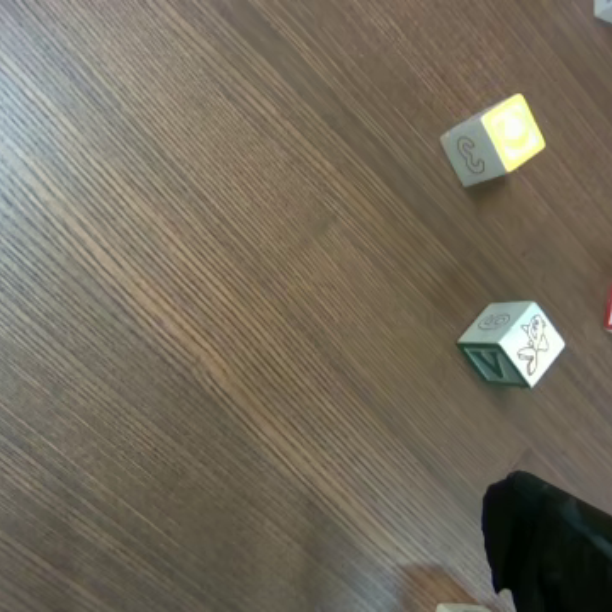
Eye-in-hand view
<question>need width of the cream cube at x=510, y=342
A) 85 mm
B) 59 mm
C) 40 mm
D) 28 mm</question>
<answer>C</answer>
